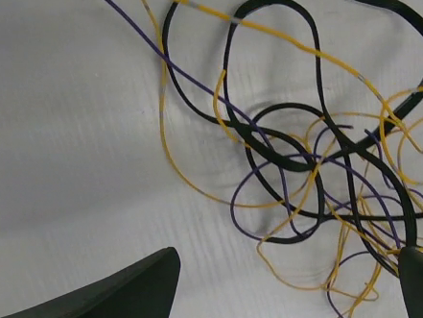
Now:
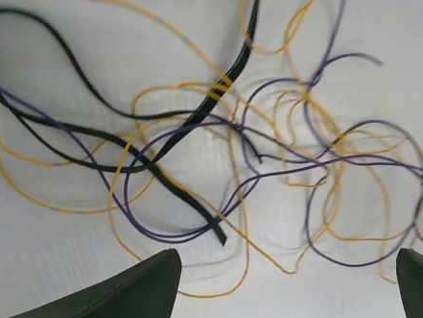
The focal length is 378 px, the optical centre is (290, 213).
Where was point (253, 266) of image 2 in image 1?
out of view
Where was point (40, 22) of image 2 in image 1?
out of view
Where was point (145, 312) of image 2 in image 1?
on the gripper
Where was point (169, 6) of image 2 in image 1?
out of view
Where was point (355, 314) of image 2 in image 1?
out of view
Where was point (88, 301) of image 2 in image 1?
on the gripper
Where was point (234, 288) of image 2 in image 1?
out of view
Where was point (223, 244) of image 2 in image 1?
out of view
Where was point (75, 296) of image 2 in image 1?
on the gripper
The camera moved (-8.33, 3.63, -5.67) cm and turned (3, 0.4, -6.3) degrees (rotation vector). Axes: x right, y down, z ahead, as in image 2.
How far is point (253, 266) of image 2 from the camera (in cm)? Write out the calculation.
Same point in image 1: out of view, so can't triangulate
Depth ~ 27.4 cm
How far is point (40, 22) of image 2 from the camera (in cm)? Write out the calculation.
Same point in image 1: out of view, so can't triangulate
Depth ~ 19.2 cm
